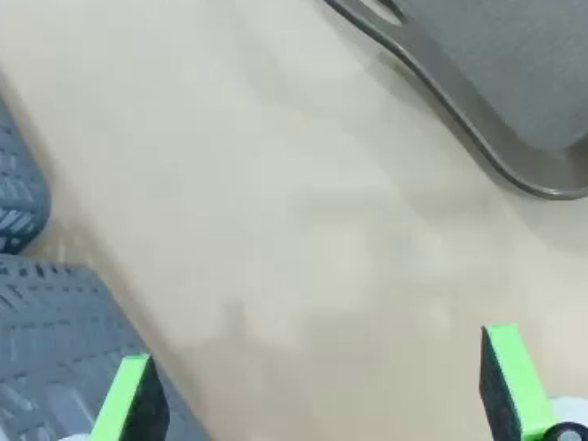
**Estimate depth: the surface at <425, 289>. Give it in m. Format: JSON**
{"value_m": 0.240}

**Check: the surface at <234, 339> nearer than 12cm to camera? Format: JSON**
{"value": false}

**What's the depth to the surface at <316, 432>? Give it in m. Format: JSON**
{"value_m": 0.245}

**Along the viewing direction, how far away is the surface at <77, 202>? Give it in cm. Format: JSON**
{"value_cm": 27.2}

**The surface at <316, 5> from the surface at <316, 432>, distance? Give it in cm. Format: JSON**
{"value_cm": 19.1}

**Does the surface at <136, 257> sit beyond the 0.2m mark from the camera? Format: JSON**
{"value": true}

